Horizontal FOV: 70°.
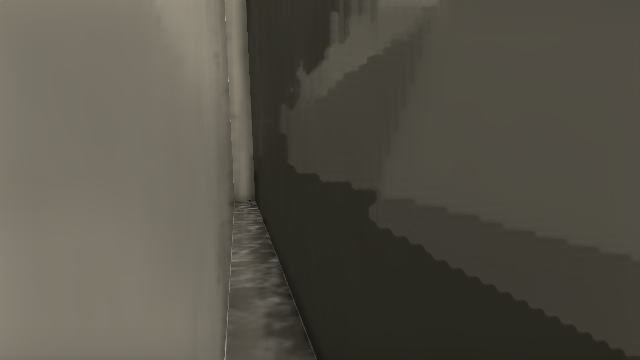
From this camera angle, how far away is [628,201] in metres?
0.11

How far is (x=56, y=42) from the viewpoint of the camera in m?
0.08

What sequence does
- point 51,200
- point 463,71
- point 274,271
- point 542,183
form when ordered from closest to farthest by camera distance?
point 51,200, point 542,183, point 463,71, point 274,271

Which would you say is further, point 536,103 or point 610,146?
point 536,103

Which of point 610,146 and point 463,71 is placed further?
point 463,71

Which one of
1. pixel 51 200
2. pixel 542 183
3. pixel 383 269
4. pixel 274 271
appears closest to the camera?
pixel 51 200

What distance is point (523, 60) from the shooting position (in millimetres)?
144

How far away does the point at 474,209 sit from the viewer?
0.587ft

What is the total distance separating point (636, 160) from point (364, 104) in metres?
0.23

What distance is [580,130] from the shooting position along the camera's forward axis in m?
0.12

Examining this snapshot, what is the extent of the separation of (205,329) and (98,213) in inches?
10.91

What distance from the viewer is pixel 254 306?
817mm

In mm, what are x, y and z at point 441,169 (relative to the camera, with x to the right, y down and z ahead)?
(54, -5, 206)

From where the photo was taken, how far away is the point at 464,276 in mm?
190

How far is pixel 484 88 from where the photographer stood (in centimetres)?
16.8

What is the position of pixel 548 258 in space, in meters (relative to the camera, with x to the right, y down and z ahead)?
(0.068, 0.023, 0.137)

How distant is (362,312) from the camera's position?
357 millimetres

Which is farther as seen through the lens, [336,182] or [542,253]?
[336,182]

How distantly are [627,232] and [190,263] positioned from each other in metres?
0.23

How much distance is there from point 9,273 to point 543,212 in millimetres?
133

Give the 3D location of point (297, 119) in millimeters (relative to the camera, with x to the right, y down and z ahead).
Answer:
(-33, -89, 680)

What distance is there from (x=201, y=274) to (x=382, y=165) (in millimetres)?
159

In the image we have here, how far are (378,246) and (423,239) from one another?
7.9 cm
